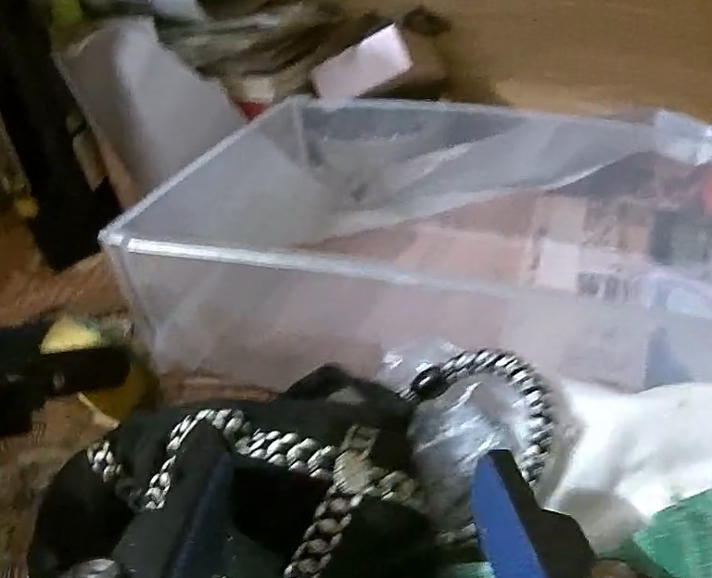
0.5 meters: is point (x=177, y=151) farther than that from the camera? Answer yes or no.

no

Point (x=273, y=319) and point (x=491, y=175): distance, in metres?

0.172 meters

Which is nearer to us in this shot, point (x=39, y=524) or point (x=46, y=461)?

point (x=39, y=524)

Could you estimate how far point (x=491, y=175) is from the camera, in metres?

0.319 meters

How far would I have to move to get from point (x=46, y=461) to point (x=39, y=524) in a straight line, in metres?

0.079 meters

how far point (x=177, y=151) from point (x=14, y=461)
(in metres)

0.227 meters

